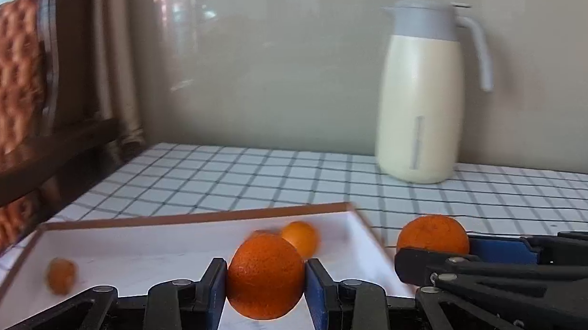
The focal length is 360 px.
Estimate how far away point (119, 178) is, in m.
0.557
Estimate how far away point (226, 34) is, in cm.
64.0
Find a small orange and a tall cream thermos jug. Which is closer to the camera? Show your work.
Small orange: pixel (302, 235), depth ≈ 34.1 cm
Tall cream thermos jug: pixel (422, 84), depth ≈ 45.9 cm
Comparison: 34.1 < 45.9
Answer: small orange
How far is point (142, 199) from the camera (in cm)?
48.6
